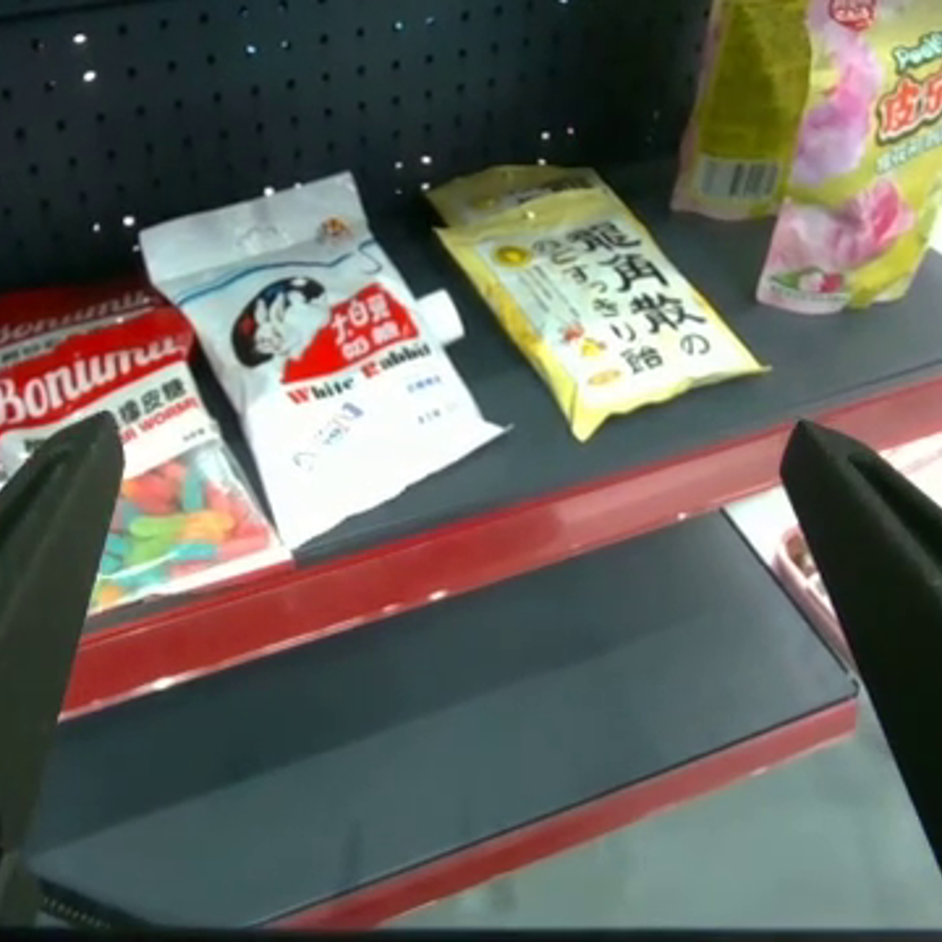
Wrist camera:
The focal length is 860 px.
How far is the yellow packet seen at (613, 325) to the white packet seen at (270, 265)?
A. 0.991 meters
B. 0.096 meters
C. 0.455 meters
D. 0.209 meters
Answer:
D
In the real world, how wide is the white packet seen at (270, 265)?
A. 0.418 meters
B. 0.123 meters
C. 0.227 meters
Answer:
B
Tell me the distance from the viewpoint to the white packet seen at (270, 265).
A. 0.202 meters
B. 0.515 meters
C. 0.127 meters
D. 0.323 meters
Answer:
B
